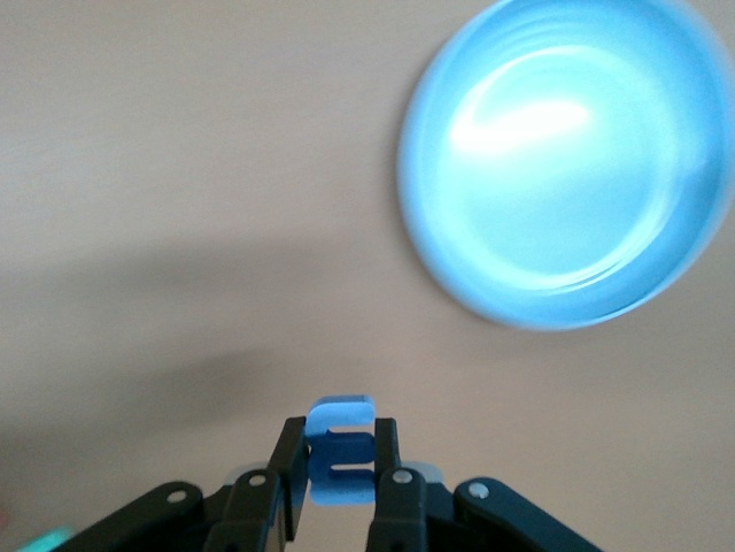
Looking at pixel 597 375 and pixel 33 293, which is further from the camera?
pixel 597 375

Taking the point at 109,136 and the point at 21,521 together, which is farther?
the point at 21,521

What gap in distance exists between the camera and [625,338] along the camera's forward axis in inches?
12.22

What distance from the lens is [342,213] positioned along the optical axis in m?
0.277

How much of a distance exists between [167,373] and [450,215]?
209 mm

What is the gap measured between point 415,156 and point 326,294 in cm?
10.2

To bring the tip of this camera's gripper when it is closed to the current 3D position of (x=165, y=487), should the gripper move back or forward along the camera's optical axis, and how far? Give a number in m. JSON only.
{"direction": "back", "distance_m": 0.055}

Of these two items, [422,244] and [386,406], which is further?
[386,406]

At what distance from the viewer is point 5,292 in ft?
0.890

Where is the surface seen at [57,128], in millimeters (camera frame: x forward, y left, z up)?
(255, 181, 87)

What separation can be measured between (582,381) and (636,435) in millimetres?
65

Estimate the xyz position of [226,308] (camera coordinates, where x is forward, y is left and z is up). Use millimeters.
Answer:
(284, 92, -20)

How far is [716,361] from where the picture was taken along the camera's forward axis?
32.0 centimetres

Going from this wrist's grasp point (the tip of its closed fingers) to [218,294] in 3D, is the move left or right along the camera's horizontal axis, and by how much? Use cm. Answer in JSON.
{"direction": "left", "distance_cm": 8.5}

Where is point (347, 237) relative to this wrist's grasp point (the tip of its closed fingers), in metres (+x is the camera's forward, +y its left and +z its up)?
(0.116, 0.003, 0.085)

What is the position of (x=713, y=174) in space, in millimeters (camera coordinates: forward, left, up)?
(268, -209, 63)

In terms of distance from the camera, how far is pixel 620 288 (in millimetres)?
286

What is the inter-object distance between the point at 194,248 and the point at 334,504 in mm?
185

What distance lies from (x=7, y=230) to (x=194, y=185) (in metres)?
0.115

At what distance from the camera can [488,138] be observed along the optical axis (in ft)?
0.893

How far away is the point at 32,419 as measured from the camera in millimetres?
289

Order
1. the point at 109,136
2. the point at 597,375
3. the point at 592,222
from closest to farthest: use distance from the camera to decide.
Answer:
the point at 109,136 → the point at 592,222 → the point at 597,375

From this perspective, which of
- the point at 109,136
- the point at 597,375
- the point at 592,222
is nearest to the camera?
the point at 109,136

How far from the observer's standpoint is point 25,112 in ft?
0.826

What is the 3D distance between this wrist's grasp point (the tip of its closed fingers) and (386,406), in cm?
14.6

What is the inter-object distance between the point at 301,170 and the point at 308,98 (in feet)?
0.138

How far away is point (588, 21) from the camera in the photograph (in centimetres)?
25.7
